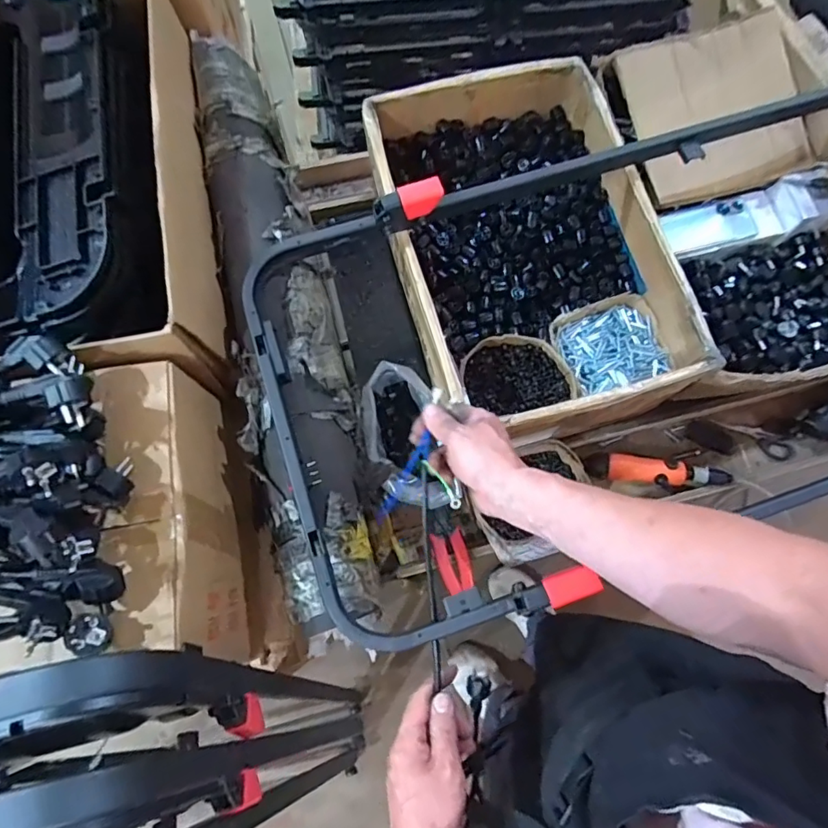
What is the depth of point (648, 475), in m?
0.79
